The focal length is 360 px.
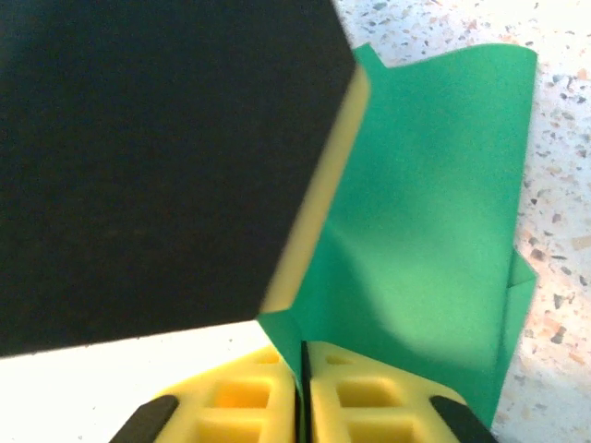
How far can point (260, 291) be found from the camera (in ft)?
0.131

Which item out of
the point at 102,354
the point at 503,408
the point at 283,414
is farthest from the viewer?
the point at 102,354

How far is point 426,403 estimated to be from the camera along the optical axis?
0.060m

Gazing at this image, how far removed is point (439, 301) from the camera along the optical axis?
0.095 m

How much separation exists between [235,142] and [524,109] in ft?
0.362

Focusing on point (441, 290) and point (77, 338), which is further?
point (441, 290)

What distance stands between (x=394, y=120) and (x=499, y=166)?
36mm

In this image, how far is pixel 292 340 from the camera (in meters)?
0.086

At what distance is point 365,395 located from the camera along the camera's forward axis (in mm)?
71

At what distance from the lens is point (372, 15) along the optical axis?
0.475 ft

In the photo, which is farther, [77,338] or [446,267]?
[446,267]

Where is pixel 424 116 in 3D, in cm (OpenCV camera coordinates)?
(4.2, -3.6, 11.8)

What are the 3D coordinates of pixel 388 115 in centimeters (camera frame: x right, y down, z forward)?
(3.1, -3.7, 12.2)

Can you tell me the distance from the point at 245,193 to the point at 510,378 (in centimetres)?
8.8

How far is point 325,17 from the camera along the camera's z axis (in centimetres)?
4.1

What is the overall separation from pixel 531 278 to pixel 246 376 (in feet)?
0.252

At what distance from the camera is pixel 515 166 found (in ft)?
0.343

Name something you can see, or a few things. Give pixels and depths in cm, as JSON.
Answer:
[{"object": "paper", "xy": [434, 212], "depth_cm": 10.5}]
